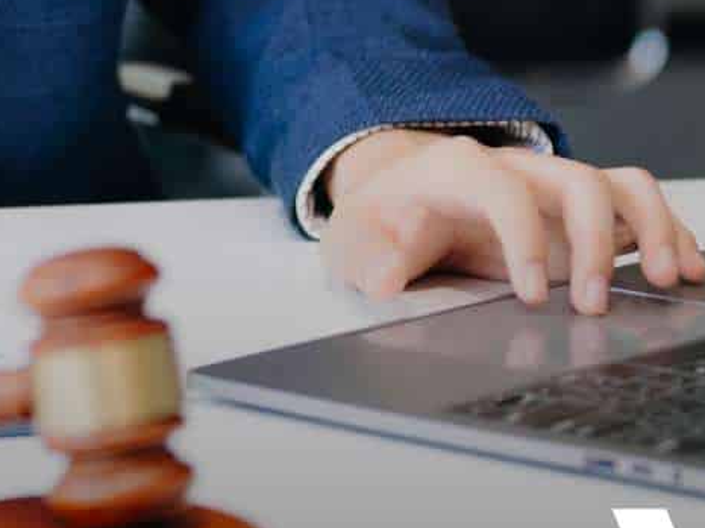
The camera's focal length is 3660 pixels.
Which is nearer to us in this shot, the suit sleeve cuff at <481, 131> or the laptop keyboard?
=> the laptop keyboard
